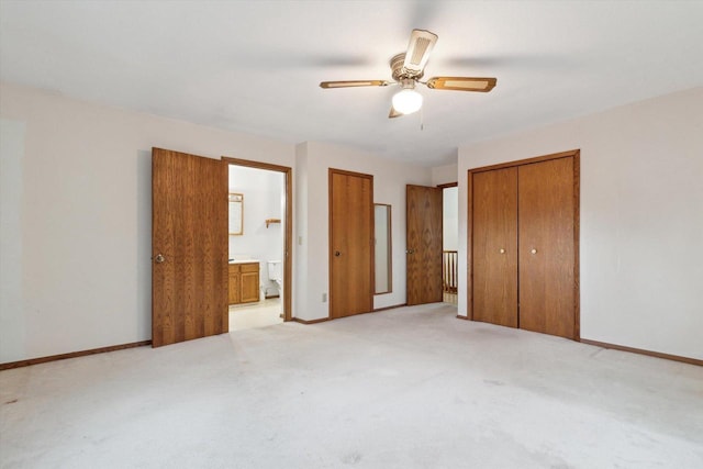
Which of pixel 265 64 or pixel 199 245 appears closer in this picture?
pixel 265 64

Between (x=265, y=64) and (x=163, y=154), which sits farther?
(x=163, y=154)

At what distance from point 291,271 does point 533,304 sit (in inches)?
121

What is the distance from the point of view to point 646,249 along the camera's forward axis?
11.1 feet

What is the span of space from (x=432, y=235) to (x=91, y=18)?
5.24 metres

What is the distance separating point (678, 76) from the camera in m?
2.89

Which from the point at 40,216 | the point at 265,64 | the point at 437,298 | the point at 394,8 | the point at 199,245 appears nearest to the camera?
the point at 394,8

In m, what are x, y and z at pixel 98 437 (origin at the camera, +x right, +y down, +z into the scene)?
(-1.40, 1.12, 1.96)

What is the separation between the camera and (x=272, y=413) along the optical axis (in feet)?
7.30

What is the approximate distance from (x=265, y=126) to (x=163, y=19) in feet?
6.57

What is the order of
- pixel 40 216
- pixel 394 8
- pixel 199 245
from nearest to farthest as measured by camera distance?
pixel 394 8 → pixel 40 216 → pixel 199 245

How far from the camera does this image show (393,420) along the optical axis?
7.05 ft

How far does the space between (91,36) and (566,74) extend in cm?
343

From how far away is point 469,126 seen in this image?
4125 millimetres

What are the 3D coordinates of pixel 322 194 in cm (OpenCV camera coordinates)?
(-40, -54, 484)

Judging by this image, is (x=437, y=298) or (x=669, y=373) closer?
(x=669, y=373)

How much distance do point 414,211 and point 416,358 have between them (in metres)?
3.17

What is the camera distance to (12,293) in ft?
9.82

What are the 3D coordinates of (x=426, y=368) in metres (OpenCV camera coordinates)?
(0.64, 1.13, 3.00)

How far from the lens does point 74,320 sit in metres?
3.28

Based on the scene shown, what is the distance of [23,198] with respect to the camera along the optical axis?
3.05 metres

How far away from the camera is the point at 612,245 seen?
3592 mm

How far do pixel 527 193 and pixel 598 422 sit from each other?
2.80m
